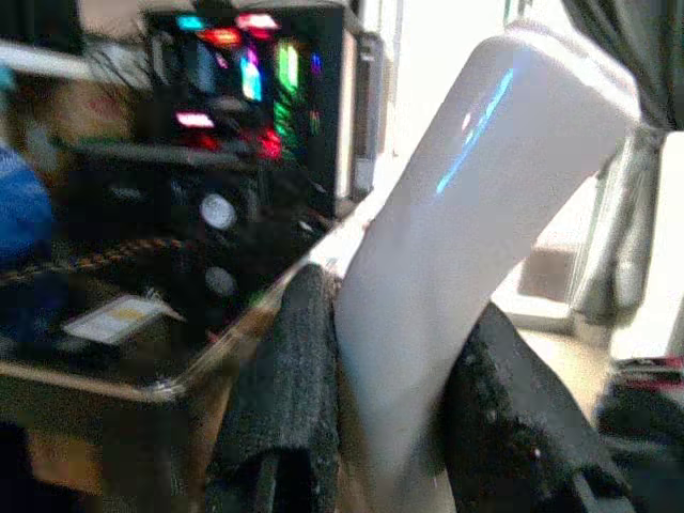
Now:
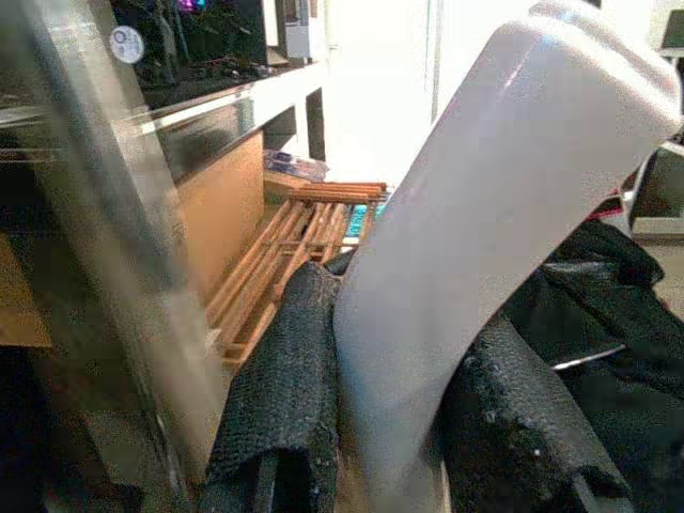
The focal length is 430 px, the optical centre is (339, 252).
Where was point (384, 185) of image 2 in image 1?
hidden
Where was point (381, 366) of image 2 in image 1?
moved
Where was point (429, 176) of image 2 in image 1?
moved
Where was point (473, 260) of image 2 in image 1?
moved
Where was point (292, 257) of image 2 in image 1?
hidden
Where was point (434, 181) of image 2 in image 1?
moved
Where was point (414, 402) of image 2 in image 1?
moved
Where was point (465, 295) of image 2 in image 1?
moved
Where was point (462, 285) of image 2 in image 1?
moved
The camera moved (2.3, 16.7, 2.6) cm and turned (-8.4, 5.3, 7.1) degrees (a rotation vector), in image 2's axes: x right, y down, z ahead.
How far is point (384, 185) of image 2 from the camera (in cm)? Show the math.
Same point in image 1: hidden, so can't triangulate
Depth ≈ 85.1 cm
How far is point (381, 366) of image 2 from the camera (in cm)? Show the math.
Same point in image 1: it moved, so can't triangulate
Depth ≈ 6.7 cm
